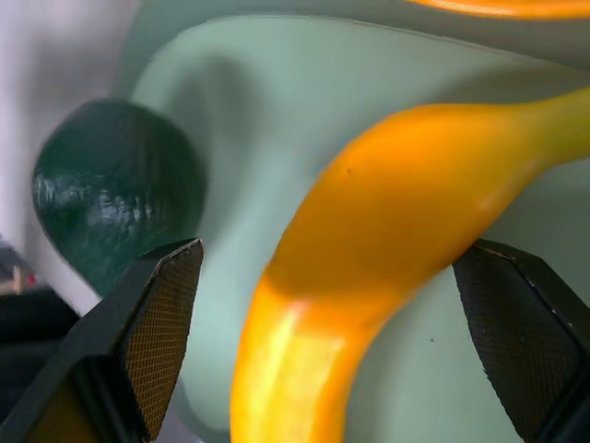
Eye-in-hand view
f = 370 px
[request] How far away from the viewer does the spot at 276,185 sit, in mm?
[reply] Roughly 132 mm.
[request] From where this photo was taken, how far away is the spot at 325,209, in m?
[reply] Depth: 0.085 m.
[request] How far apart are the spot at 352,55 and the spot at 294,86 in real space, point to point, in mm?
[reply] 22 mm
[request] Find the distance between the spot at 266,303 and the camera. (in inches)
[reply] I'd estimate 3.7 in.
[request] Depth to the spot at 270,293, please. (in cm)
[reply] The camera is 9.4 cm from the spot at 270,293.
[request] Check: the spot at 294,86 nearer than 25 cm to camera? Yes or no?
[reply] Yes.
